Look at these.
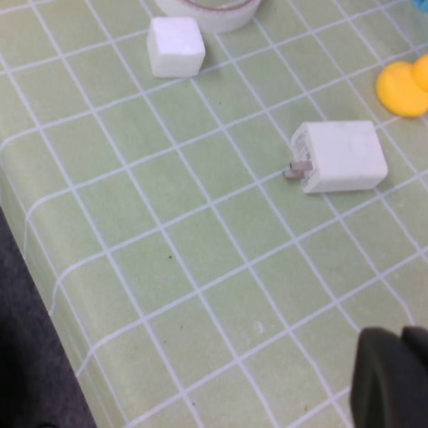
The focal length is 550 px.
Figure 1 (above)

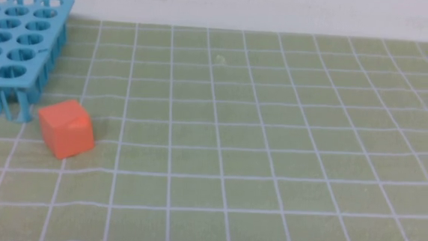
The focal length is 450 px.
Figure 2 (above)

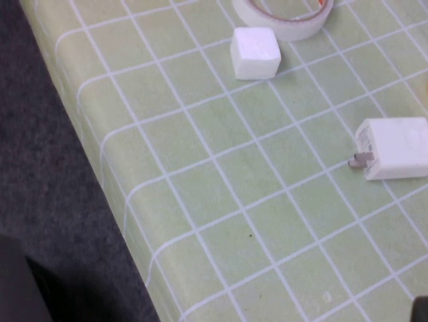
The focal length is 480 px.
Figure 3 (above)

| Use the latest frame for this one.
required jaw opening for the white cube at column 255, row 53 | 4.0 cm |
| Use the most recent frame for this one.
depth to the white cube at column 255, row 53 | 38.0 cm |
